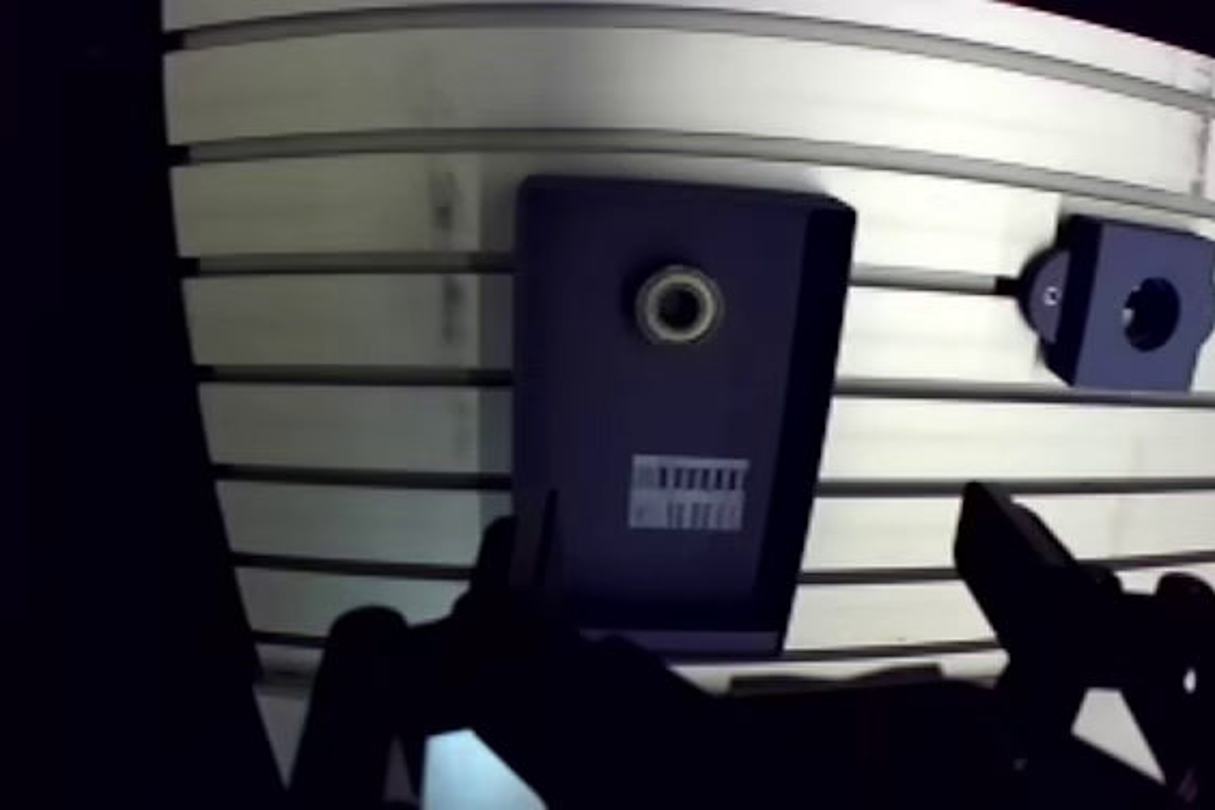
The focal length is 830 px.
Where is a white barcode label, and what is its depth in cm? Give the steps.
Location: (686, 490)
Edge pixels: (629, 491), (743, 496)
Span in the image = √((743 - 629)² + (496 - 491)²) = 114 px
Actual span ≈ 5.1 cm
Depth = focal length · actual span / span in the image = 830 · 5.1 / 114 = 37.1 cm
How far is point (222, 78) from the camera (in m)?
0.293
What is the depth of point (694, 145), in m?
0.317
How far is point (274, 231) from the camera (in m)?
0.320
